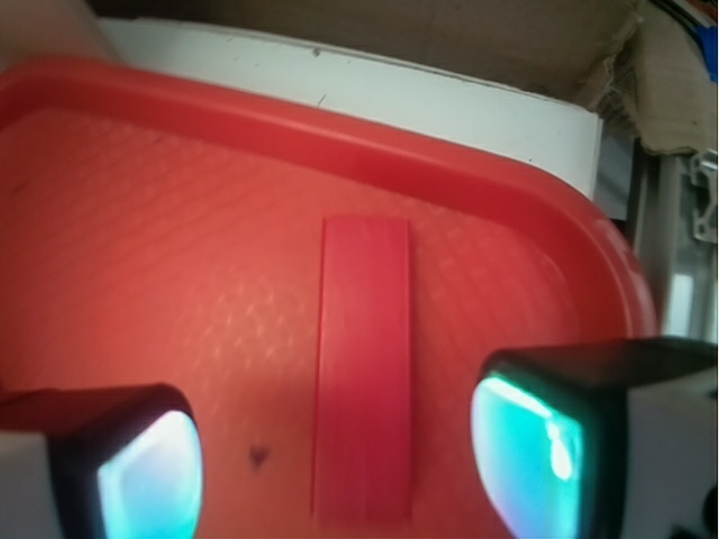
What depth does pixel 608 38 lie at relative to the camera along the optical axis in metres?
0.14

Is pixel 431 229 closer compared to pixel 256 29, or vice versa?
pixel 431 229

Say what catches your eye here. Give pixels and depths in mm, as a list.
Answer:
- block (363, 372): 115 mm

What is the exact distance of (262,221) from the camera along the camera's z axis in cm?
14.1

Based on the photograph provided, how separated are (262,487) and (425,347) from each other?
0.237 feet

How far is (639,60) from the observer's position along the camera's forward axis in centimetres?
13.6

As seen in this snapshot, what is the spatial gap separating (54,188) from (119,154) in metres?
0.03

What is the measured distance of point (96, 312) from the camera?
0.14 meters

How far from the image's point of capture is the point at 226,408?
12.6cm

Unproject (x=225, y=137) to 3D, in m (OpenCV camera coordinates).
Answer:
(-0.046, -0.054, 0.145)

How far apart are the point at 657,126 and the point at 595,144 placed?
0.081ft

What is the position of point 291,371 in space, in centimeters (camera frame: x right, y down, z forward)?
(-1.7, 3.3, 12.8)

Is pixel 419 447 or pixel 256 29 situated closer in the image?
pixel 419 447

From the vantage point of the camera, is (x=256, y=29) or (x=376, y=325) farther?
(x=256, y=29)

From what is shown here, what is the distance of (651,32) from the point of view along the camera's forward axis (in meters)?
0.13

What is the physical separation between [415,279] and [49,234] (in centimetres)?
14.7

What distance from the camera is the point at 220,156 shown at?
148 millimetres

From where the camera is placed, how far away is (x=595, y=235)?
0.396ft
